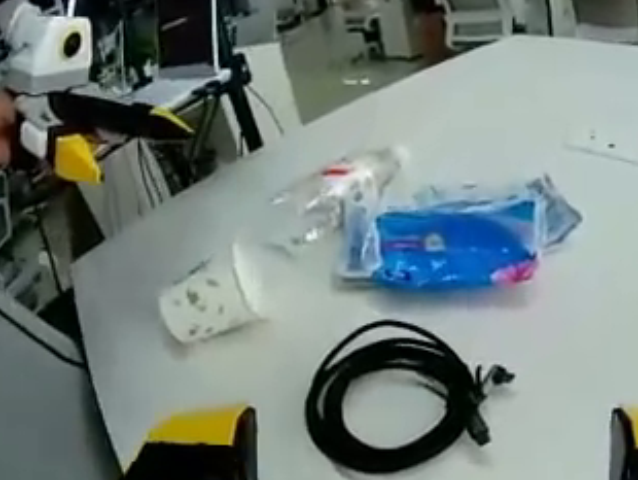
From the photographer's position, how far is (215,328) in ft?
1.150

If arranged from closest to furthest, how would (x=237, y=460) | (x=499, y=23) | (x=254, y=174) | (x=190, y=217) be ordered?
(x=237, y=460) < (x=190, y=217) < (x=254, y=174) < (x=499, y=23)

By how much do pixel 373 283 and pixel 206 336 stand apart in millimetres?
152

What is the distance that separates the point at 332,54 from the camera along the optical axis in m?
4.808

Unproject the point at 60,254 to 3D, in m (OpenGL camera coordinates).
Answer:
(-1.800, -0.119, -2.603)

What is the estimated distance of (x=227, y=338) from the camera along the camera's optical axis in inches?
14.54

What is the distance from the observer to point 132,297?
0.474m

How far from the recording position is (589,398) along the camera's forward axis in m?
0.212

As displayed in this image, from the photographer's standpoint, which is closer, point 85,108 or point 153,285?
point 85,108

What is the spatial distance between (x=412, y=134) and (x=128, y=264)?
0.440m

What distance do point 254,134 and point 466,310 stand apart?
2.190 ft

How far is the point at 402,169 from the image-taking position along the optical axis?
1.713 feet

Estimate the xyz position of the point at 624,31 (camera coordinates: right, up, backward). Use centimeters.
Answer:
(142.9, 102.6, -153.9)

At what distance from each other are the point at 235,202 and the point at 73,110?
285 millimetres

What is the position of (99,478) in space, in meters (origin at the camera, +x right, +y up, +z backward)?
(-0.196, -0.195, -0.290)

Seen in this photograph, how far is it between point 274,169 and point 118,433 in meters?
0.441

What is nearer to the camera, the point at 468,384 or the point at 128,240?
the point at 468,384

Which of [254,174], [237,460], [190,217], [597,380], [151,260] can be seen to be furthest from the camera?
[254,174]

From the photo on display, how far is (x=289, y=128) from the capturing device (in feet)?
7.307

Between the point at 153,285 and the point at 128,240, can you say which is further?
the point at 128,240

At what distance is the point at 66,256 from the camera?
253.5cm

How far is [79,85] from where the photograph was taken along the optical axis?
13.54 inches

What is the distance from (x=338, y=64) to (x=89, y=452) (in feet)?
15.862
